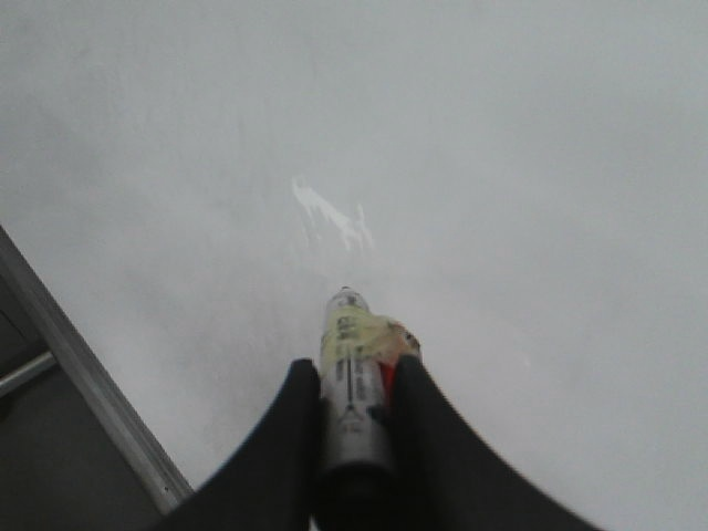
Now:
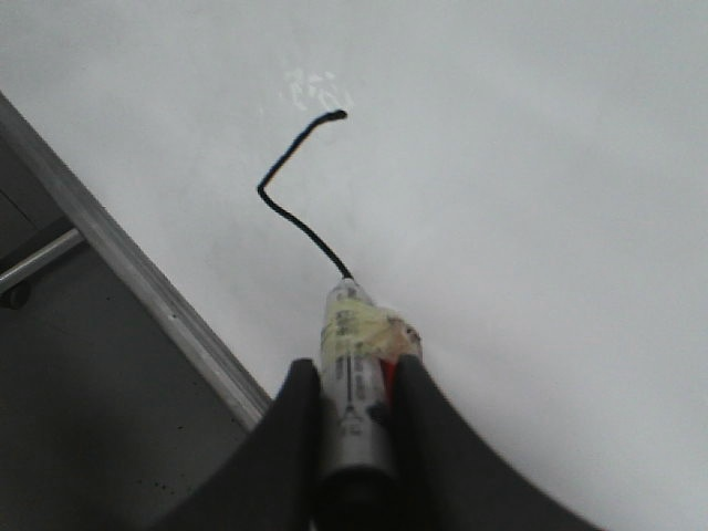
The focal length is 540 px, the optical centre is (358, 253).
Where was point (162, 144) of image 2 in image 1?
[170, 315]
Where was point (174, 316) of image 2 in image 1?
[166, 489]
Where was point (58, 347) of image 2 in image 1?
[34, 468]
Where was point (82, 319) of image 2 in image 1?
[62, 437]
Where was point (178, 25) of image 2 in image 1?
[195, 212]
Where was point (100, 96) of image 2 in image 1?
[115, 266]
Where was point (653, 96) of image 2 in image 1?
[622, 324]
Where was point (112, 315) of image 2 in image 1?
[93, 434]
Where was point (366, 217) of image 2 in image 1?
hidden
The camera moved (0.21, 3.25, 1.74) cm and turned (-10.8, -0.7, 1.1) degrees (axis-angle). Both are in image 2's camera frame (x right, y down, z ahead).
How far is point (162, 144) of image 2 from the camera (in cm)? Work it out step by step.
In image 1: (170, 315)
Lens distortion: small
With the camera's turn undone = (170, 315) rotated by (10.8, 0.7, -1.1) degrees = (178, 216)
Parallax in y = 216 - 144 = 72 px
Pixels from centre = 216 - 253 = -37 px
Depth = (focal length · move down - pixels from centre · move ahead) / parallax = (540 · 3.25 - (-37) · 1.74) / 72 = (1755 - (-64.38)) / 72 = 1819.38 / 72 = 25.3 cm
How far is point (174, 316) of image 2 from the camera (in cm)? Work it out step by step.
In image 1: (166, 489)
Lens distortion: small
With the camera's turn undone = (166, 489) rotated by (10.8, 0.7, -1.1) degrees = (188, 378)
Parallax in y = 378 - 316 = 62 px
Pixels from centre = 378 - 253 = 125 px
Depth = (focal length · move down - pixels from centre · move ahead) / parallax = (540 · 3.25 - 125 · 1.74) / 62 = (1755 - 217.5) / 62 = 1537.5 / 62 = 24.8 cm
